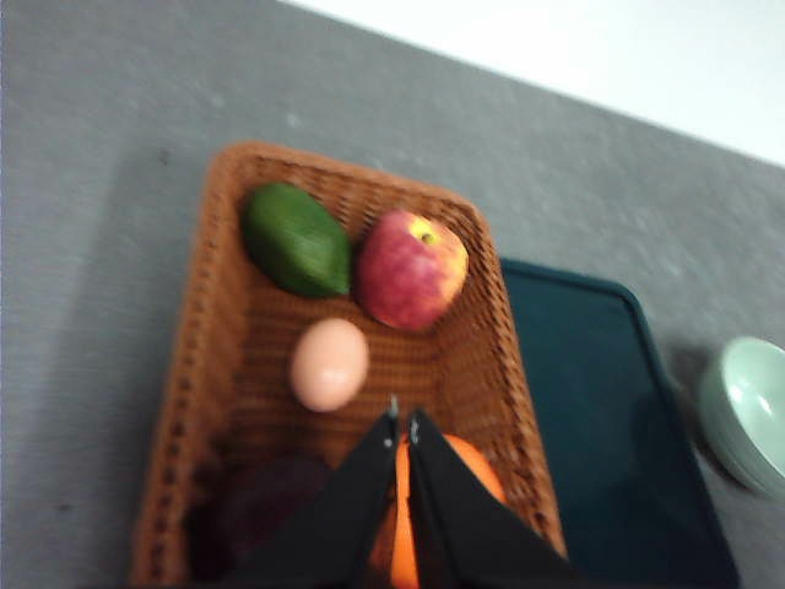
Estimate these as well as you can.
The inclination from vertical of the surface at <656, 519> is 89°.
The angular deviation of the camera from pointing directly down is 42°.
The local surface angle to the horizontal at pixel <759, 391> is 41°.
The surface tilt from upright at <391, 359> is 89°.
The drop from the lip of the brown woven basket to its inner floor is 54 mm.
